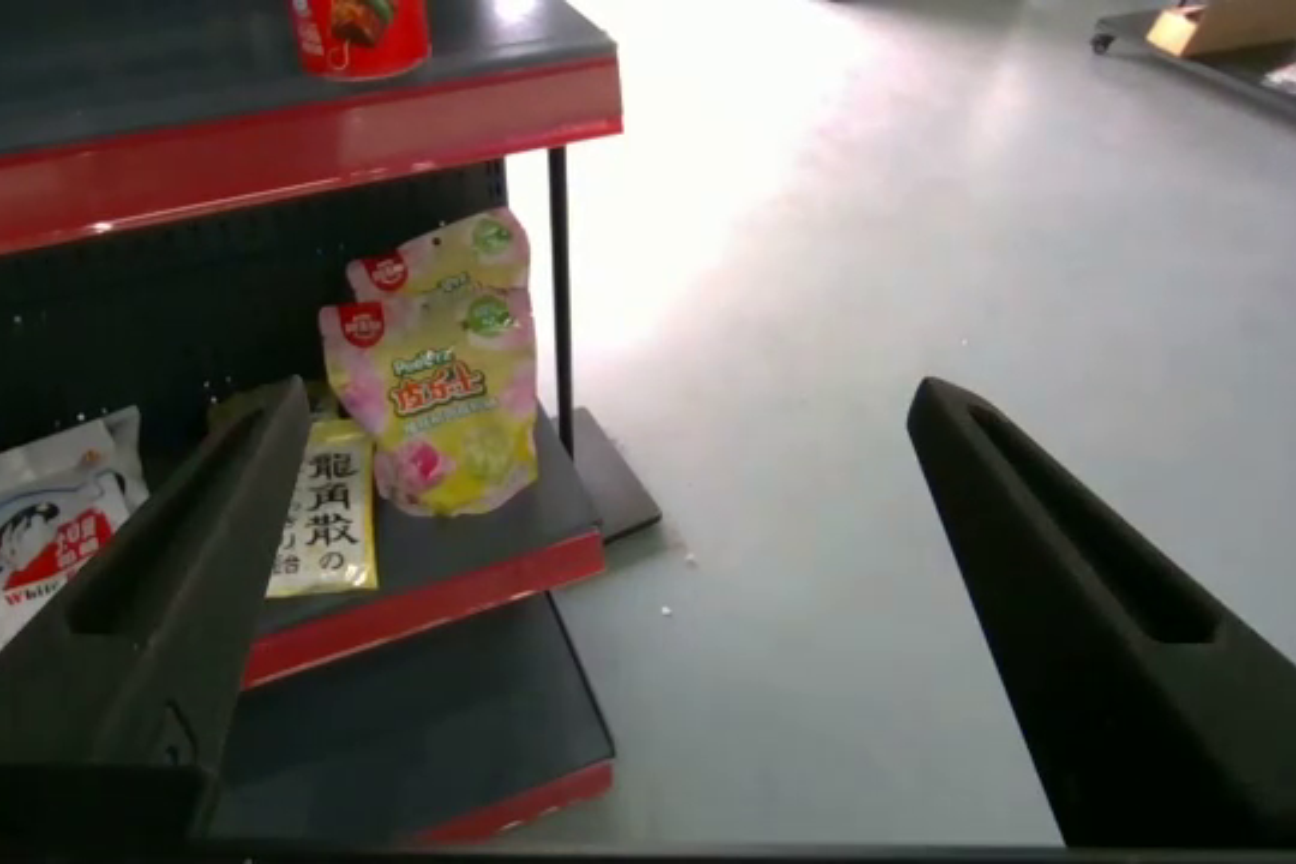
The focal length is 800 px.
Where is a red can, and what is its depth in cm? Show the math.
Pixel: (368, 46)
Edge pixels: (298, 39), (428, 39)
Size in the image = 428 - 298 = 130 px
True size: about 6.1 cm
Depth = focal length * true size / size in the image = 800 * 6.1 / 130 = 37.5 cm
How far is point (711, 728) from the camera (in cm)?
113.1
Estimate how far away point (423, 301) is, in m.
0.635
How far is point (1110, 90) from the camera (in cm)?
252.2
